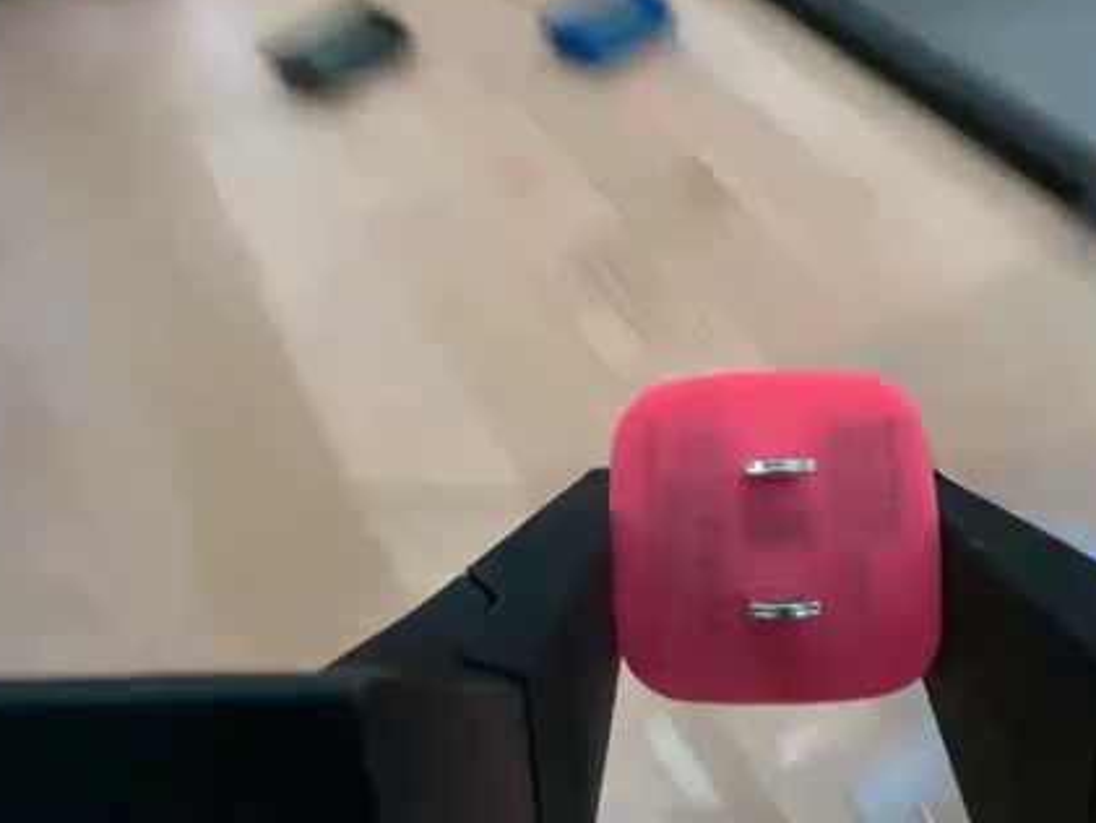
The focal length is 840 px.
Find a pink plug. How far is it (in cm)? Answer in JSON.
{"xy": [774, 535], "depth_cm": 8.7}
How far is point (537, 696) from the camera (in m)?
0.061
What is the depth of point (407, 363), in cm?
29.5
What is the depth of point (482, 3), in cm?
45.8
